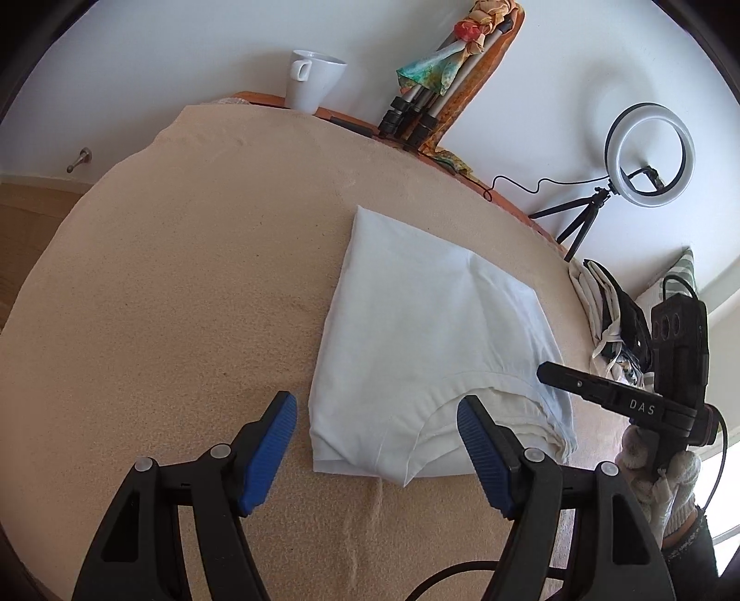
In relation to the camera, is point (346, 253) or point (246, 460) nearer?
point (246, 460)

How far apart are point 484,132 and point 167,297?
1.744 feet

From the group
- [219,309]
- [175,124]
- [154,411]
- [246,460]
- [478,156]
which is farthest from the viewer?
[478,156]

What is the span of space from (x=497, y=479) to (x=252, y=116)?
0.40 metres

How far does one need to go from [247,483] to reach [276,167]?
260 mm

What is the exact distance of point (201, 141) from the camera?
0.20 meters

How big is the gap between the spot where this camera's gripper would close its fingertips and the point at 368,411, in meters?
0.02

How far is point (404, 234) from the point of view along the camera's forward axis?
0.769ft

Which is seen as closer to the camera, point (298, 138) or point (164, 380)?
point (164, 380)

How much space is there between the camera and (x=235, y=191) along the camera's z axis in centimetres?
19.7

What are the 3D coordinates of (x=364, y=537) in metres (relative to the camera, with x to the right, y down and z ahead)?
(-0.005, 0.117, 0.119)

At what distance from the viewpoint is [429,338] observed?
18.8 centimetres

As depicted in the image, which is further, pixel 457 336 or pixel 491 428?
pixel 457 336

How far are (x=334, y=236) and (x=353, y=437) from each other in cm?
15.5

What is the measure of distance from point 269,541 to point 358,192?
0.952 ft

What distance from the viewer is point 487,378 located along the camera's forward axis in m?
0.18

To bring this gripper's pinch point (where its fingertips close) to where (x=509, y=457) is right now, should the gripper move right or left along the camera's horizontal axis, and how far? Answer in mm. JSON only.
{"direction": "right", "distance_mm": 41}

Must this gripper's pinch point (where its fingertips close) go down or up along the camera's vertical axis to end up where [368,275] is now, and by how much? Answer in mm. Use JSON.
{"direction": "up", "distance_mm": 65}

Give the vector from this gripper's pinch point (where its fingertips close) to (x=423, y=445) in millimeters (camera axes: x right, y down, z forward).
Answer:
(28, 34, 12)

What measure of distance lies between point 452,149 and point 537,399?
45.6 centimetres

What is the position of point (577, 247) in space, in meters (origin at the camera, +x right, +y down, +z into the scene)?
(0.441, -0.156, 0.481)

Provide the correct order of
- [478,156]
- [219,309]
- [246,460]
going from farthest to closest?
[478,156], [219,309], [246,460]

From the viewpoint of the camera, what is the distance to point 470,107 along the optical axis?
365 mm

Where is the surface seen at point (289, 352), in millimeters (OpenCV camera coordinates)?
(-49, 19, 161)

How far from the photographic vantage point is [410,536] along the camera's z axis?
5.08 inches

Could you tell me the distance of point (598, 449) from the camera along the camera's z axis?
0.26 m

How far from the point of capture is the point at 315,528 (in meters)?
0.12
